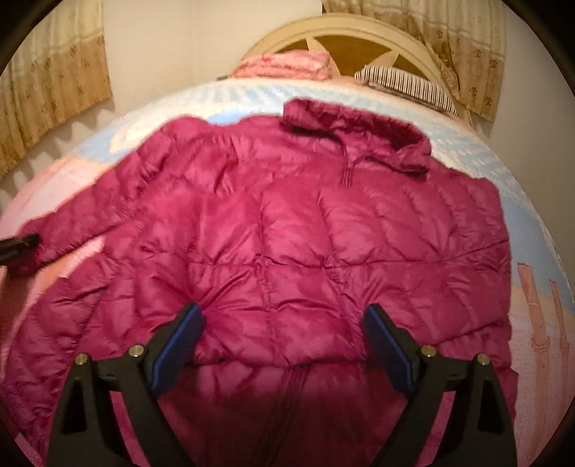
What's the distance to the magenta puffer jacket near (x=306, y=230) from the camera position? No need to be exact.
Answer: 16cm
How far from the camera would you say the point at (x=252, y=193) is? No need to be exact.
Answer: 18cm
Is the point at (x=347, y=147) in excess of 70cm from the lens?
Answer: No
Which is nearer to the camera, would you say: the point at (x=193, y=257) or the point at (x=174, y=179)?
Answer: The point at (x=193, y=257)
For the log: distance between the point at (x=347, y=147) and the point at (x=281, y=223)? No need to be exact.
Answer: 18cm
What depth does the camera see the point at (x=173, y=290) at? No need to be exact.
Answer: 12cm
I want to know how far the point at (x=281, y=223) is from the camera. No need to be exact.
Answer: 16cm
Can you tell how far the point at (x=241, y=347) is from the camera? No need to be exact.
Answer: 10cm
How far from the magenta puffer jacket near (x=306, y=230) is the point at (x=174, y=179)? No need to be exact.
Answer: 13cm
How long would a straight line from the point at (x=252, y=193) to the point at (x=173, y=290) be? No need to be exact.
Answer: 10cm
